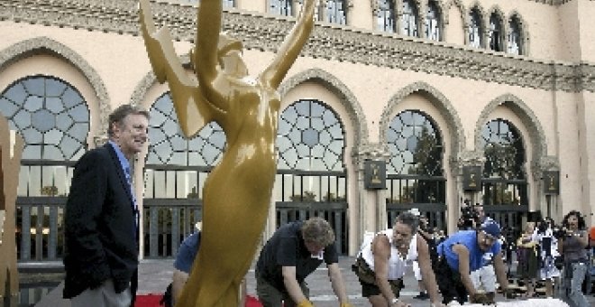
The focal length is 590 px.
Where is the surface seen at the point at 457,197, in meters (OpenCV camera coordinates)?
(6.04, 1.65, 22.45)

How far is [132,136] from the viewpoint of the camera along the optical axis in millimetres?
3076

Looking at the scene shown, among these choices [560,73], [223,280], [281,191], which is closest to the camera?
[223,280]

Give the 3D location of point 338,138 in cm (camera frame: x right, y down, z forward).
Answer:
(145, -52, 2095)

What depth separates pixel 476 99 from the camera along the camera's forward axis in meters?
23.1

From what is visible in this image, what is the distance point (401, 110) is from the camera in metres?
22.1

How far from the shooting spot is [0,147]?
610 cm

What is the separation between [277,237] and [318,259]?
0.36 meters

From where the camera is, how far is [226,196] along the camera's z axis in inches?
106

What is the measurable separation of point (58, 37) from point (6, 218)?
11.6 meters

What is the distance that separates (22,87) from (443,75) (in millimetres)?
14503

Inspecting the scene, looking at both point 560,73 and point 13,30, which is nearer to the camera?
point 13,30

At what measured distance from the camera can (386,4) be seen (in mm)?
22719

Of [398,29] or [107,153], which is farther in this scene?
[398,29]

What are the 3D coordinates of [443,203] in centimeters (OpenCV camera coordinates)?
(553, 190, 2258)

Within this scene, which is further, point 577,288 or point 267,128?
point 577,288

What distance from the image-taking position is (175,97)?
2.85 meters

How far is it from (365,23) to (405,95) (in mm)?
3052

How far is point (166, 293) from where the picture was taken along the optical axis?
5.09 m

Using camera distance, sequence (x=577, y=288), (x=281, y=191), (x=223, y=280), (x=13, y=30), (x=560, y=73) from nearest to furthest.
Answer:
(x=223, y=280) → (x=577, y=288) → (x=13, y=30) → (x=281, y=191) → (x=560, y=73)

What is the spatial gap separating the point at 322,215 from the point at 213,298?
58.4 feet

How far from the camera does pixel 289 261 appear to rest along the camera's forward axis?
4.38m

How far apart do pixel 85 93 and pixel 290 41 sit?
1562 cm
